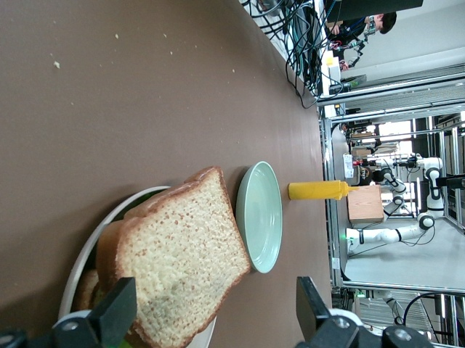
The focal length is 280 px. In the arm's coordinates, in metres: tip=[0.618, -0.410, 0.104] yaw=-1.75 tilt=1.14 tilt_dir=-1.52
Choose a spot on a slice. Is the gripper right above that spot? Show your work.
Slice: pixel (178, 242)
Where the gripper would land: (148, 275)
Gap right in the image ≈ 0.030 m
Gap up in the image ≈ 0.020 m
Image right, in the arm's axes = (cos(yaw), sin(yaw)) = (cos(-1.75), sin(-1.75)) = (-0.178, -0.984)
Image up, in the arm's axes = (-sin(yaw), cos(yaw)) = (0.984, -0.178)
Move = gap right × image right + gap up × image up = 0.030 × (-0.178, -0.984) + 0.020 × (0.984, -0.178) = (0.014, -0.033) m
New position = tip + move = (0.618, -0.410) + (0.014, -0.033) = (0.632, -0.443) m
Distance to move = √(0.014² + (-0.033)²) = 0.036 m
Lined up (within 0.02 m)? 0.036 ≥ 0.02, so no
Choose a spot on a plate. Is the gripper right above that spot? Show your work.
Plate: pixel (259, 206)
Where the gripper would land: (148, 275)
Gap right in the image ≈ 0.364 m
Gap up in the image ≈ 0.049 m
Image right, in the arm's axes = (cos(yaw), sin(yaw)) = (cos(-1.75), sin(-1.75)) = (-0.178, -0.984)
Image up, in the arm's axes = (-sin(yaw), cos(yaw)) = (0.984, -0.178)
Move = gap right × image right + gap up × image up = 0.364 × (-0.178, -0.984) + 0.049 × (0.984, -0.178) = (-0.017, -0.367) m
New position = tip + move = (0.618, -0.410) + (-0.017, -0.367) = (0.601, -0.777) m
Distance to move = √((-0.017)² + (-0.367)²) = 0.367 m
Lined up (within 0.02 m)? 0.367 ≥ 0.02, so no
